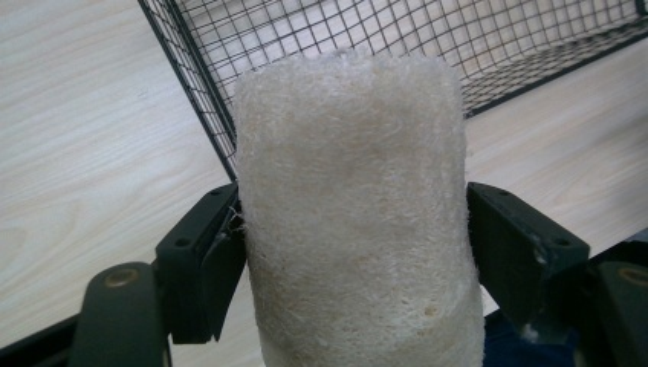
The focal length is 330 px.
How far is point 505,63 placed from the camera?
274 mm

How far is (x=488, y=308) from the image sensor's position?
31.0 centimetres

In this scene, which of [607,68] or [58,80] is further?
[607,68]

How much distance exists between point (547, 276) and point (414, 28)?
0.240 meters

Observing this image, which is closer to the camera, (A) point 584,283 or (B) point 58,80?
(A) point 584,283

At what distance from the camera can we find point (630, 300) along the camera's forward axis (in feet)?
0.184

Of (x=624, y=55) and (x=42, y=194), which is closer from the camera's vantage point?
(x=42, y=194)

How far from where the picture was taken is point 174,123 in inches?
9.47

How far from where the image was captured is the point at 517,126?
286mm

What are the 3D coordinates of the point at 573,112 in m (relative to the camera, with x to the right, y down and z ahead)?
(0.222, -0.064, 0.293)

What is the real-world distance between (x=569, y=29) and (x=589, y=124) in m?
0.085

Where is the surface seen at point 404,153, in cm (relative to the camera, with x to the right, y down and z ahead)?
(1.7, -0.6, 7.1)

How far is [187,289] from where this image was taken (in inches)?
2.60

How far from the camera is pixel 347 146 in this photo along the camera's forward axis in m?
0.069

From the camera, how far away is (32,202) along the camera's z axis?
0.767 feet

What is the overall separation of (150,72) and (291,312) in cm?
22.1

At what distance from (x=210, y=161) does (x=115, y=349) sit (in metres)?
0.212

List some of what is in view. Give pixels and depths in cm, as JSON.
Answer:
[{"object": "loofah cylinder", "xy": [355, 213], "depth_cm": 7.1}]
